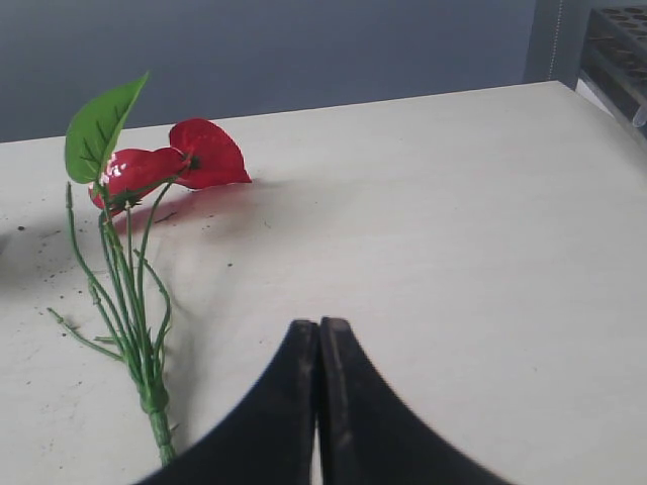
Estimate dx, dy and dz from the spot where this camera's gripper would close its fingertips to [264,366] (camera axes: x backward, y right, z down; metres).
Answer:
(-0.212, -0.037, 0.064)

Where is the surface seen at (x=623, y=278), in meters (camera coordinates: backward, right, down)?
(-0.368, 0.221, 0.041)

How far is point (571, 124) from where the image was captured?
0.571m

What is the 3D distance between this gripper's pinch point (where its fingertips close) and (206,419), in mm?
214

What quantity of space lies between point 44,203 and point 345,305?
14.22 inches

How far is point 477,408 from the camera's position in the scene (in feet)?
0.963

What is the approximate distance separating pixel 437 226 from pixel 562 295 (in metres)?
0.116

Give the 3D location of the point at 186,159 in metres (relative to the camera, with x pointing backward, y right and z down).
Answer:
(-0.464, -0.126, -0.059)

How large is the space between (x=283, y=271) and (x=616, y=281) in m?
0.249

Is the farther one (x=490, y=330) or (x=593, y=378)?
(x=490, y=330)

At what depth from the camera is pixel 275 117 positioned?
0.666m

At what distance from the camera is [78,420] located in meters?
0.311

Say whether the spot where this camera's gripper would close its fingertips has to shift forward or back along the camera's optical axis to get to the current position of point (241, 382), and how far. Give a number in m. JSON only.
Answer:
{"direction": "forward", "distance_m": 0.203}

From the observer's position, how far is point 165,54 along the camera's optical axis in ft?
2.906

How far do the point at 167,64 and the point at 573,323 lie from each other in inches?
31.30

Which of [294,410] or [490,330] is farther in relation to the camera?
[490,330]

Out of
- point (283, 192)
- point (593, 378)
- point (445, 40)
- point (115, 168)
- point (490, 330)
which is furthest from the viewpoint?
point (445, 40)

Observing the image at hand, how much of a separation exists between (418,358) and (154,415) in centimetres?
16.6

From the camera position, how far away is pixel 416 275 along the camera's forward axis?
0.390m

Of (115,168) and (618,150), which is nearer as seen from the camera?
(115,168)

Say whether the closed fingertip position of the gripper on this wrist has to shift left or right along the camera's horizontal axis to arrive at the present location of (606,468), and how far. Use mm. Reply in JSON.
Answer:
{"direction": "right", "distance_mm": 148}

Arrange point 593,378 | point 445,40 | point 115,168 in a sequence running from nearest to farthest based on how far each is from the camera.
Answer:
1. point 593,378
2. point 115,168
3. point 445,40

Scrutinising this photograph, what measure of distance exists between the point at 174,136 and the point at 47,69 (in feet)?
1.858

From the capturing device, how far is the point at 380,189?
497 mm

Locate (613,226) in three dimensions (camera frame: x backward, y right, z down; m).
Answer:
(-0.416, 0.241, 0.004)

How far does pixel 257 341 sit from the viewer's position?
35.0 centimetres

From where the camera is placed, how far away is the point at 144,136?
0.652 metres
